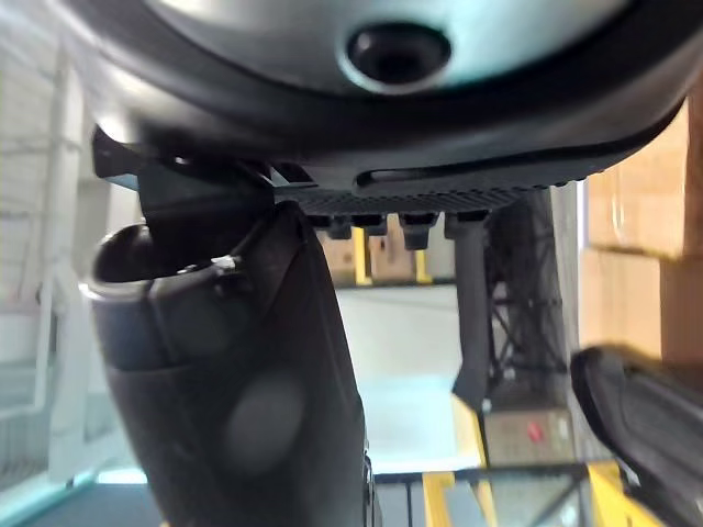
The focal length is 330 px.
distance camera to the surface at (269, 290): 7 cm
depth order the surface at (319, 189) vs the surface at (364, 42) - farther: the surface at (319, 189)
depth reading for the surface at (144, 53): 5 cm
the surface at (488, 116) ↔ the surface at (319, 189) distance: 4 cm
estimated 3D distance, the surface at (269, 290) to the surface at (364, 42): 5 cm
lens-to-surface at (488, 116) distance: 6 cm
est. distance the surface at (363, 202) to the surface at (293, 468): 7 cm
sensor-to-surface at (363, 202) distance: 9 cm
